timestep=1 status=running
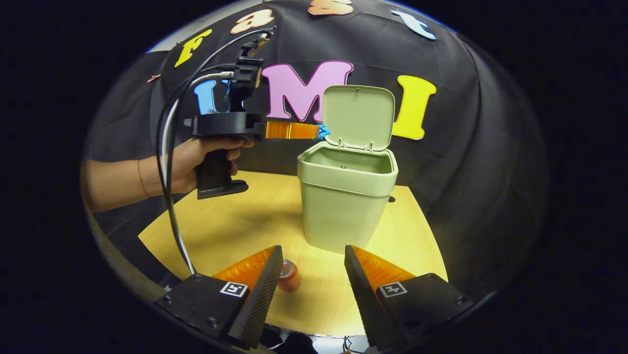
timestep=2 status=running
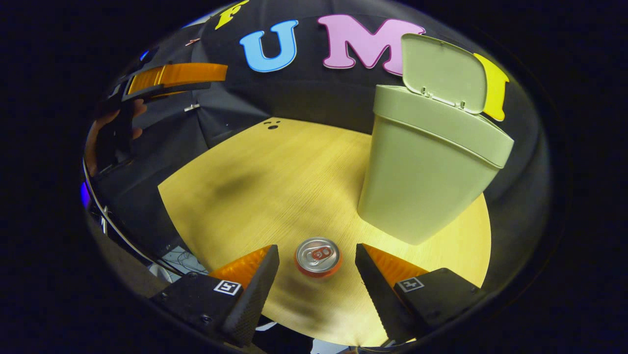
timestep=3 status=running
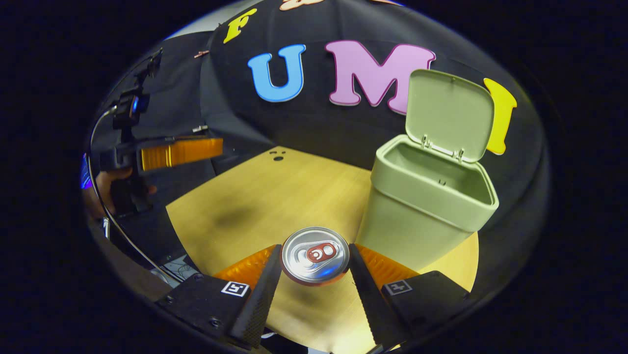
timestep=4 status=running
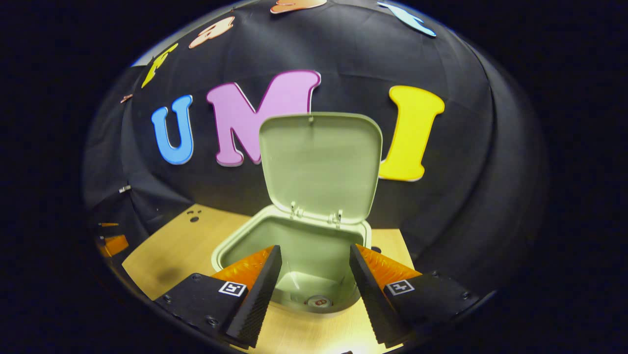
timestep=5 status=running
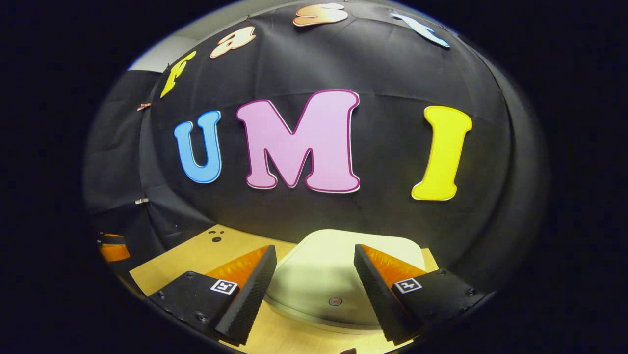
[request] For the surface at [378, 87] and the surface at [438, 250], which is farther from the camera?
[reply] the surface at [438, 250]
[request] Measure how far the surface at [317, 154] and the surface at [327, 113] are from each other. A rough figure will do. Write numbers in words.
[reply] twelve centimetres
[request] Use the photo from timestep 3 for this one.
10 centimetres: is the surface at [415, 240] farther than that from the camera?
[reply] yes
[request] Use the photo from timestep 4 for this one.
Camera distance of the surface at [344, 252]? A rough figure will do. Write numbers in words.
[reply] twenty-nine centimetres
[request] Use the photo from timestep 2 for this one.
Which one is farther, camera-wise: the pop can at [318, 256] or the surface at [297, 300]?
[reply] the surface at [297, 300]
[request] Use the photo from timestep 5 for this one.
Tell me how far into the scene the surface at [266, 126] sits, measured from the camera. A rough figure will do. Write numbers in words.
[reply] forty-one centimetres
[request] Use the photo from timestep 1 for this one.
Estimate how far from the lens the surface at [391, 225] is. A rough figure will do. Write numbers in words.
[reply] forty-eight centimetres
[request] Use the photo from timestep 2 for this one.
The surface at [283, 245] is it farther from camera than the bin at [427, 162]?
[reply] yes
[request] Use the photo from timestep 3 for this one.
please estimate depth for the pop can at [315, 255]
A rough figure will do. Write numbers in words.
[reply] eleven centimetres
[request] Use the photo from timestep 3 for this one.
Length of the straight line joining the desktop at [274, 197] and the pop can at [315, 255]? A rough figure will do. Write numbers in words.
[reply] forty-six centimetres
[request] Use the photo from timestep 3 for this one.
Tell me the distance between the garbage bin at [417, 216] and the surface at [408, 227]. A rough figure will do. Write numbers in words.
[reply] three centimetres
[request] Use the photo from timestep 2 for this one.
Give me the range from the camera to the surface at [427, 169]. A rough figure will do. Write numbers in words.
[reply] sixteen centimetres
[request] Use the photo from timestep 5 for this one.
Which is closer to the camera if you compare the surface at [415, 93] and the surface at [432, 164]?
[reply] the surface at [415, 93]
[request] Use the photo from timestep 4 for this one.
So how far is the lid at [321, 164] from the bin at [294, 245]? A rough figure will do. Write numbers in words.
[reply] twenty-four centimetres
